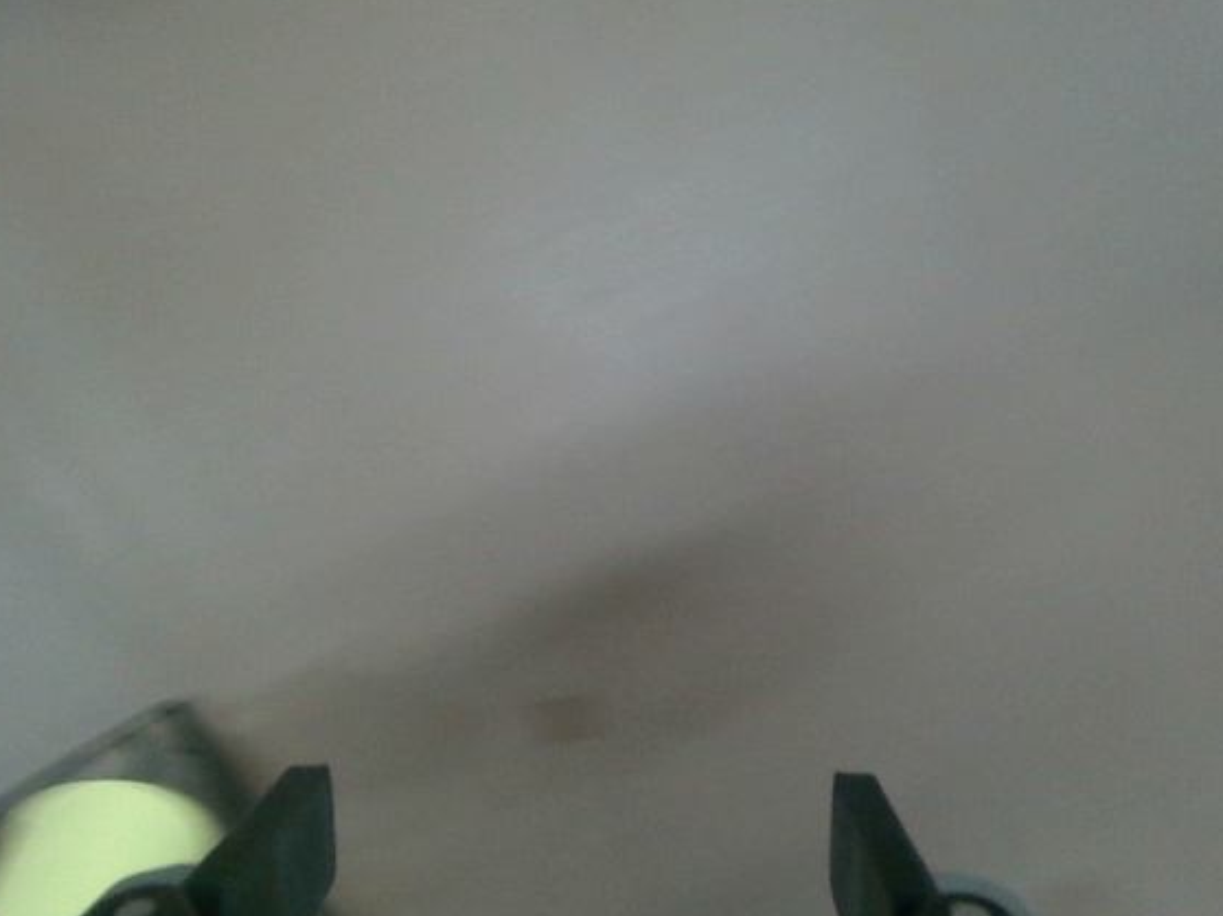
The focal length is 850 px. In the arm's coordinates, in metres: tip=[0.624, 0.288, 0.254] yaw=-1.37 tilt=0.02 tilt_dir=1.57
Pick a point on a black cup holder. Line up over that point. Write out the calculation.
Black cup holder: pixel (147, 735)
Going straight down, the gripper lands at: (626, 544)
Error right in the image ≈ -0.247 m
Error up in the image ≈ -0.097 m
Image right, in the arm's axes = (cos(yaw), sin(yaw)) = (cos(-1.37), sin(-1.37)) = (0.199, -0.980)
Image up, in the arm's axes = (-sin(yaw), cos(yaw)) = (0.980, 0.199)
Move = error right × image right + error up × image up = -0.247 × (0.199, -0.980) + (-0.097) × (0.980, 0.199) = (-0.144, 0.223) m
Goal = tip + move = (0.624, 0.288) + (-0.144, 0.223) = (0.480, 0.511) m
Length of the move = √((-0.144)² + 0.223²) = 0.265 m
Lined up before the move (within 0.02 m)? 0.265 ≥ 0.02, so no
